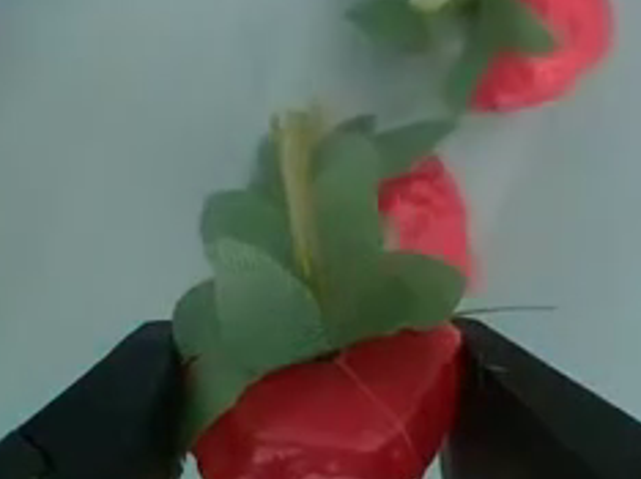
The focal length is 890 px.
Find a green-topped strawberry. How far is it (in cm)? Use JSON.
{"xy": [319, 338], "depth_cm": 8.6}
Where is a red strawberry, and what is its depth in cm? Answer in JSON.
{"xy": [319, 450], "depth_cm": 8.5}
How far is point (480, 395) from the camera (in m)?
0.086
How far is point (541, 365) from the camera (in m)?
0.090
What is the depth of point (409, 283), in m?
0.090
